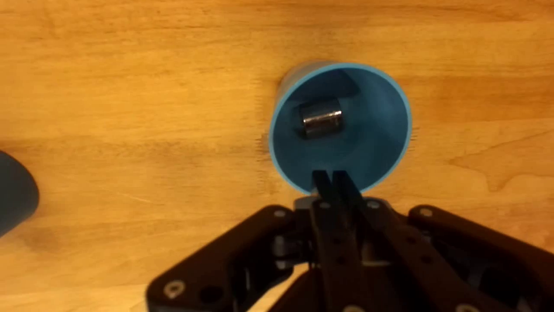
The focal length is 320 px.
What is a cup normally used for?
A cup is normally used for holding drinks.

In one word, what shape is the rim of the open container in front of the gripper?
Round

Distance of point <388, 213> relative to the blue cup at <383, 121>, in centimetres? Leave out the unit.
9.4

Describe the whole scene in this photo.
A blue cup sits on a wooden surface with a small shiny metallic piece inside it. A black gripper reaches in from the bottom of the view, and part of a dark rounded object shows at the left edge.

